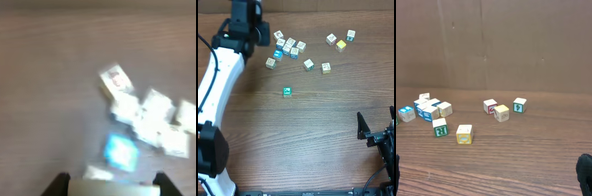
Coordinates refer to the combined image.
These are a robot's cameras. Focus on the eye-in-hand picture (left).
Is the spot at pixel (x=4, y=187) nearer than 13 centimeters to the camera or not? no
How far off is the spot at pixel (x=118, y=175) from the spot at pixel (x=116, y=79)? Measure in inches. 4.8 inches
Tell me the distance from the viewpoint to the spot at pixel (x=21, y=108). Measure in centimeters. 31.5 centimeters
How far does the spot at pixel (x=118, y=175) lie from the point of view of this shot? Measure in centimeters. 29.3 centimeters
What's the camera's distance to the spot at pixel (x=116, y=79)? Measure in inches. 11.8 inches
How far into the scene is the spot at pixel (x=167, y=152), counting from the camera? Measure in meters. 0.280 meters
